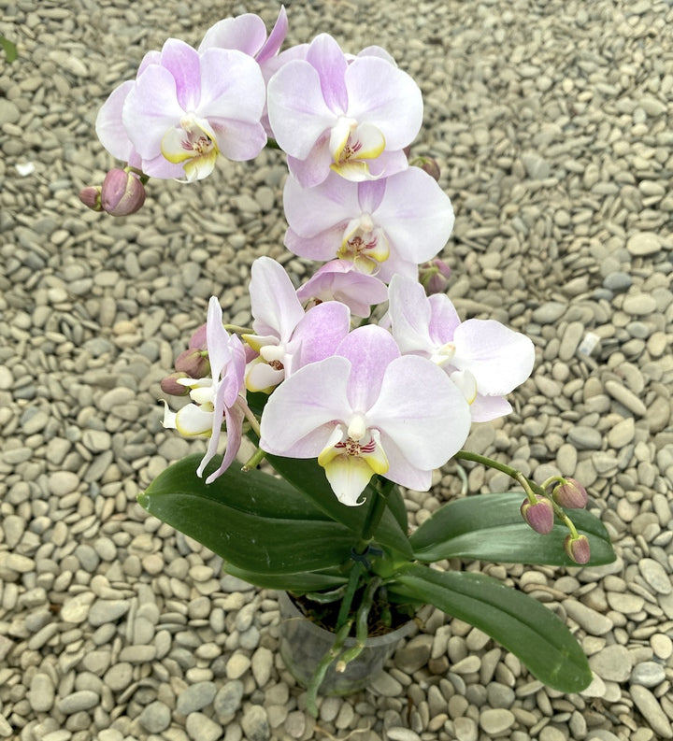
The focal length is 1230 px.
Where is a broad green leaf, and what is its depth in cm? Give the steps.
Location: (249, 520)
Endpoints: (150, 486), (350, 553)
Span in the image = sqrt((350 - 150)**2 + (553 - 486)**2) = 211 px
True span ~ 13.8 cm
Distance = focal length * true span / span in the image = 1230 * 13.8 / 211 = 80.4 cm
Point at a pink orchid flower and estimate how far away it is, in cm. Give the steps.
Location: (368, 415)
Endpoints: (262, 415), (469, 417)
Span in the image = sqrt((469 - 262)**2 + (417 - 415)**2) = 207 px
True span ~ 10.5 cm
Distance = focal length * true span / span in the image = 1230 * 10.5 / 207 = 62.4 cm
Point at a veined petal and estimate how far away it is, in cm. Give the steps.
Location: (421, 412)
Endpoints: (395, 359), (445, 462)
Span in the image = sqrt((445 - 395)**2 + (462 - 359)**2) = 114 px
True span ~ 5.7 cm
Distance = focal length * true span / span in the image = 1230 * 5.7 / 114 = 61.5 cm
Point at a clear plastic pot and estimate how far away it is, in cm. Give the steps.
Location: (321, 641)
Endpoints: (280, 638), (383, 664)
Span in the image = sqrt((383 - 280)**2 + (664 - 638)**2) = 106 px
True span ~ 8.2 cm
Distance = focal length * true span / span in the image = 1230 * 8.2 / 106 = 95.2 cm
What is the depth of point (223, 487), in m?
0.806
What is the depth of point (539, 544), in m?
0.846
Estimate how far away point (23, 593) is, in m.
1.053
